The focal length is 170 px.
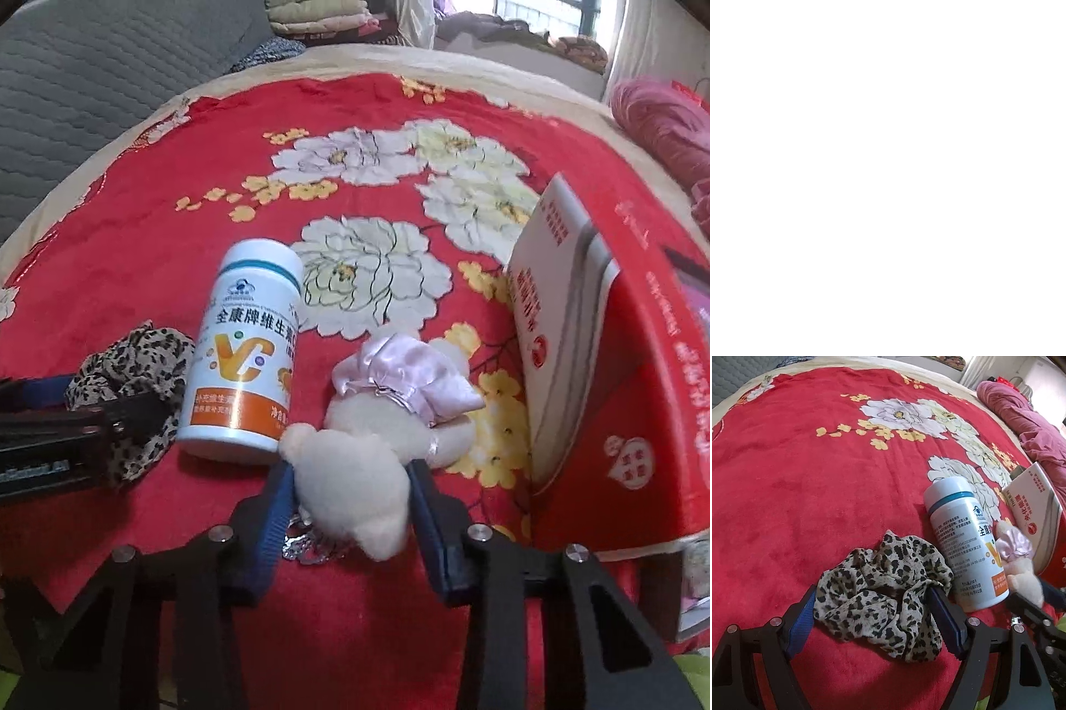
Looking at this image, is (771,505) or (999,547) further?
(999,547)

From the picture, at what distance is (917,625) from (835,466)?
153mm

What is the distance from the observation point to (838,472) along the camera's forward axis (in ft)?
0.483

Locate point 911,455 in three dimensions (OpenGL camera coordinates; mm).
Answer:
(29, 96, -192)

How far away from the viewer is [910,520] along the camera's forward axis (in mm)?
144

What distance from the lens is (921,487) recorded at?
16.8 cm

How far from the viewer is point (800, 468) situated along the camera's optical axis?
0.139 metres

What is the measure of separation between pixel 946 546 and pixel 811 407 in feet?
0.972

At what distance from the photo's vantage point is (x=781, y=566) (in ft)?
0.325

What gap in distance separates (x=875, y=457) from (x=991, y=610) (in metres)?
0.195

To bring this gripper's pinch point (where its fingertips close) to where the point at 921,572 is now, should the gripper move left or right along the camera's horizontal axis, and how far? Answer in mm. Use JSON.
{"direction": "right", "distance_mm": 31}

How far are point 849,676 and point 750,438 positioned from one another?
0.951 ft

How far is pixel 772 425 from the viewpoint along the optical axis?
0.164 metres

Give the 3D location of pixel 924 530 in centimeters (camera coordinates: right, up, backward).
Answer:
(3.1, 0.3, -14.4)

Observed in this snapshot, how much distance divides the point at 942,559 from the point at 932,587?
2.4 centimetres

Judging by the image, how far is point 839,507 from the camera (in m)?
0.131

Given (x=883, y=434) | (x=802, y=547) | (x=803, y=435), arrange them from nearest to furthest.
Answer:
(x=802, y=547) < (x=803, y=435) < (x=883, y=434)

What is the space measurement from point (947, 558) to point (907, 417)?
0.859 feet

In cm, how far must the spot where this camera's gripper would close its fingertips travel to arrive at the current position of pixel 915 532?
5.5

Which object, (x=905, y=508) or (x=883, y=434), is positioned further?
(x=883, y=434)

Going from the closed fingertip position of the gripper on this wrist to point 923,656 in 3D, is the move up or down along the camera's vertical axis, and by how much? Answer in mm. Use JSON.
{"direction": "down", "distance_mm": 41}

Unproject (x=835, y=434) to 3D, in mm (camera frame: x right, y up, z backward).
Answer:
(-64, 125, -176)

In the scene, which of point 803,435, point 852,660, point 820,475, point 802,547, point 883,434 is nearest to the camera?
point 852,660

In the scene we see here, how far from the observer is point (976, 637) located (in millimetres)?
61

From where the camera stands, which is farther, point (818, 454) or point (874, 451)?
point (874, 451)

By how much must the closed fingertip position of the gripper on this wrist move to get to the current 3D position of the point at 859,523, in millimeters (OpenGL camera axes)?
(-14, 50, -2)

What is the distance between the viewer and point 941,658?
0.099 m
